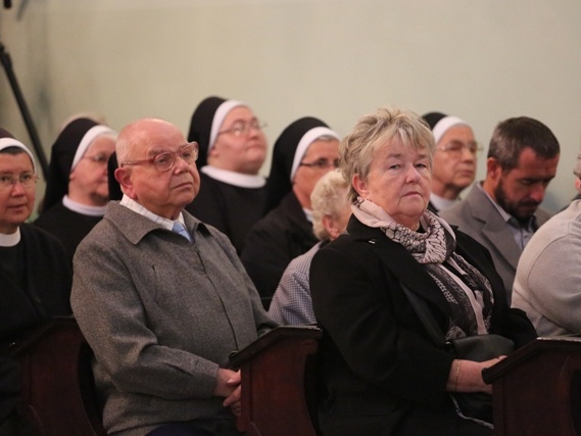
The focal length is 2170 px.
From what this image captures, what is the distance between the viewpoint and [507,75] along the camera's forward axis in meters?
13.4

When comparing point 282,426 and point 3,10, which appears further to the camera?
point 3,10

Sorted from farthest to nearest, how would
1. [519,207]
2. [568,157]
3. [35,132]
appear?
[35,132], [568,157], [519,207]

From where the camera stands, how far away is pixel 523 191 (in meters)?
10.6

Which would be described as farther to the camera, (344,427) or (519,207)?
(519,207)

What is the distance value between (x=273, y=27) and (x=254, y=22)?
0.21m

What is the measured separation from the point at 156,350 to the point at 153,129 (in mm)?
1029

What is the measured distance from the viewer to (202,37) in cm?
1607

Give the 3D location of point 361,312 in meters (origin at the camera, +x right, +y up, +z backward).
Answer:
(0.23, -0.31, -7.04)

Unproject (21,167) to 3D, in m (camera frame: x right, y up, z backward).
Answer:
(-1.17, 0.22, -9.51)

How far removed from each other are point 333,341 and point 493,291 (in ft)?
2.02

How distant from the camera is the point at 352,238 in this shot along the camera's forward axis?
738cm

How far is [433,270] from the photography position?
7.33 m

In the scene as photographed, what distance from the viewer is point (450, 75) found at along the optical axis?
13.8 meters

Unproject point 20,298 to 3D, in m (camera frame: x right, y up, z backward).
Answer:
(-1.10, -0.33, -8.88)

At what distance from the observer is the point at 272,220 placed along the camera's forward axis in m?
11.4

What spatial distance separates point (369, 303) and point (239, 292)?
1373mm

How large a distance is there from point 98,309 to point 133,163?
78 cm

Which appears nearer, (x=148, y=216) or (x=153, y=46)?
(x=148, y=216)

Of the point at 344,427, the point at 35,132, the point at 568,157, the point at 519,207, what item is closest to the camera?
the point at 344,427

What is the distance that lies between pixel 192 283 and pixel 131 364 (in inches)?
21.1

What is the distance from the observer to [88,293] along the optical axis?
771 cm

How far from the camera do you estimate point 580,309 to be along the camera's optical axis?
7.91 m
